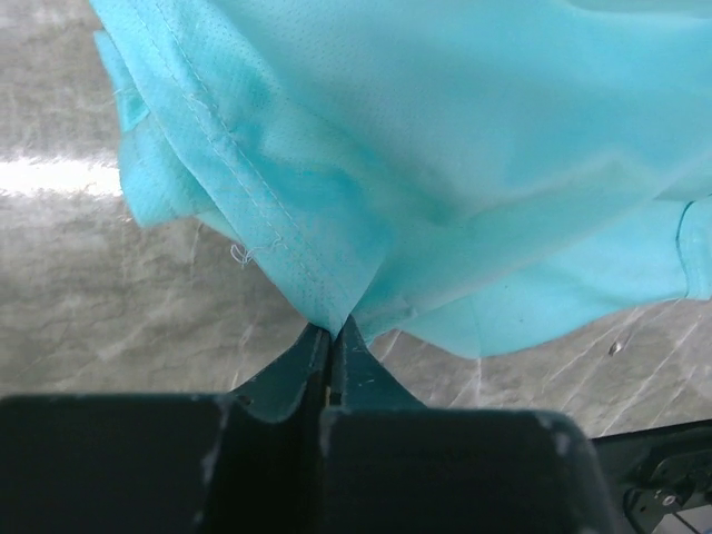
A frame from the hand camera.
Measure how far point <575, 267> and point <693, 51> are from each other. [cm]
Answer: 9.4 cm.
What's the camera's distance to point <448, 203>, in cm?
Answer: 17.0 cm.
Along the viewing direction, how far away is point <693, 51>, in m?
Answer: 0.166 m.
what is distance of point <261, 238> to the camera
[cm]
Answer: 13.7 cm.
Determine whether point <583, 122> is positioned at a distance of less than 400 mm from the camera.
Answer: Yes.
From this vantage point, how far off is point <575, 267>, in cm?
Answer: 19.9 cm.
